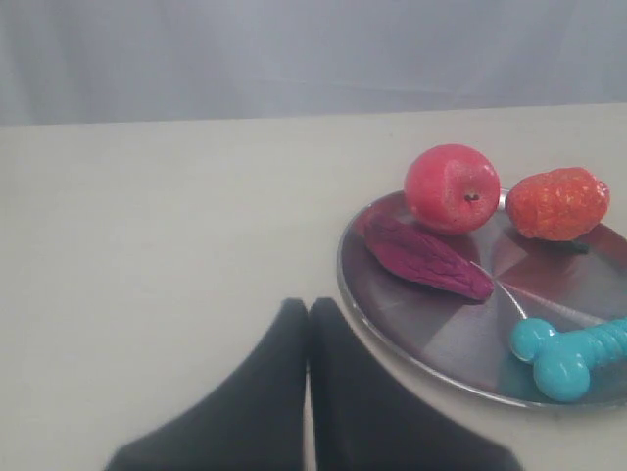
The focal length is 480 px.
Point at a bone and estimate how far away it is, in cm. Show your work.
Location: (562, 357)
Edge pixels: (568, 331), (568, 401)
Apparent size = 401 - 331 = 70 px
Real size ≈ 4.4 cm
Depth = focal length · real size / apparent size = 480 · 4.4 / 70 = 30.2 cm
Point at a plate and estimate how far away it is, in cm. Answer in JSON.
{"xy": [392, 329], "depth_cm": 33.3}
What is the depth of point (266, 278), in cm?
38.5
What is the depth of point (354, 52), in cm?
83.5
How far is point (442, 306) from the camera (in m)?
0.35
